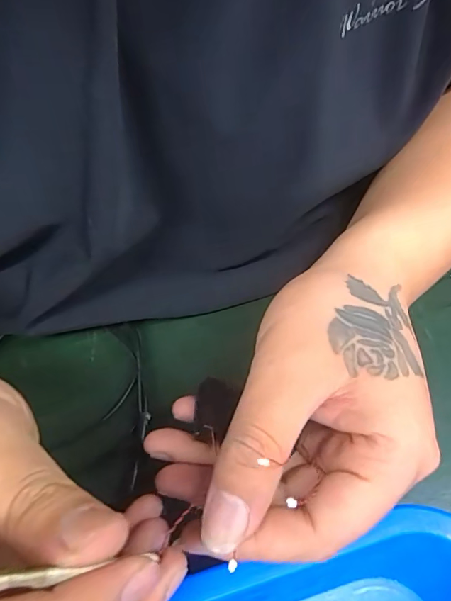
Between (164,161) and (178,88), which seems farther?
(164,161)

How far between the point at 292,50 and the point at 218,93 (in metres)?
0.035

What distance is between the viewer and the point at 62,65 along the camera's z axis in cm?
17.2

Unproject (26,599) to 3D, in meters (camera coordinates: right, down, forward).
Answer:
(-0.047, 0.072, 0.101)

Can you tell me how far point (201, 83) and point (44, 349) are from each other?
185 millimetres

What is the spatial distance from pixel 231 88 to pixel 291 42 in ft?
0.098

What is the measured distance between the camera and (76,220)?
0.720 feet

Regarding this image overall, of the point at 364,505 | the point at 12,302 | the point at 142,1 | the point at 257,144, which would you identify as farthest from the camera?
the point at 12,302

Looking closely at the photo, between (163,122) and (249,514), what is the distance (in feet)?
0.546

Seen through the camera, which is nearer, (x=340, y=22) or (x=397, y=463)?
(x=397, y=463)

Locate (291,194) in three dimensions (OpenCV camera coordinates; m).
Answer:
(0.039, -0.060, 0.243)

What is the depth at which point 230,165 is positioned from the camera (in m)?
0.222

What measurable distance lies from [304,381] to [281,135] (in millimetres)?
124

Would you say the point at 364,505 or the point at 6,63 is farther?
the point at 6,63

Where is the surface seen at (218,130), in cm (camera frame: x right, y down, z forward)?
(-0.2, -7.8, 20.2)

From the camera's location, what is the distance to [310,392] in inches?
5.69

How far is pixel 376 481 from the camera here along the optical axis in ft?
0.439

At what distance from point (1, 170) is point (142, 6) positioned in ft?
0.291

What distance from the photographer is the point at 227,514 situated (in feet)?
0.442

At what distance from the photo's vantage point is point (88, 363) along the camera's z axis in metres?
0.272

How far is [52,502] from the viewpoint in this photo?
0.125 meters

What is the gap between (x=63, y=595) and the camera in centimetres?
10.3

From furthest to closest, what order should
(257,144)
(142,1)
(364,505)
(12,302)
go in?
(12,302), (257,144), (142,1), (364,505)
